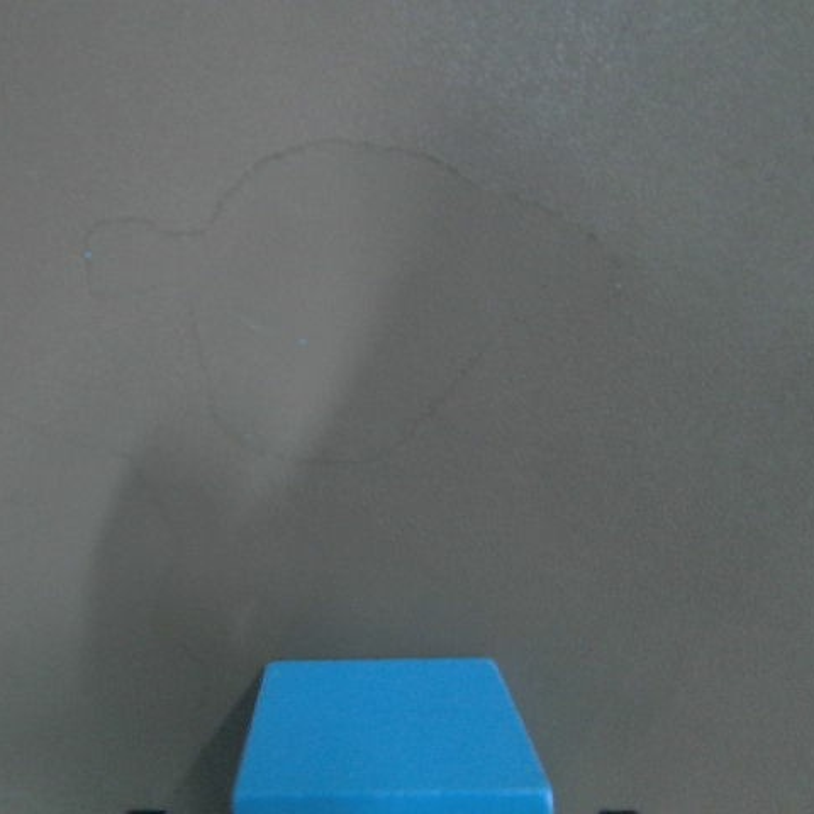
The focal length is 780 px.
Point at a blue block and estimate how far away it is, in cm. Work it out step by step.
Location: (404, 736)
Edge pixels: (248, 736), (526, 736)
Apparent size = 526 - 248 = 278 px
True size ≈ 4.8 cm
Distance = focal length * true size / apparent size = 780 * 4.8 / 278 = 13.5 cm
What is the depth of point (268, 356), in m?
0.165
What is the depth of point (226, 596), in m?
0.170
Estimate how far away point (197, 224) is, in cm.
16.3
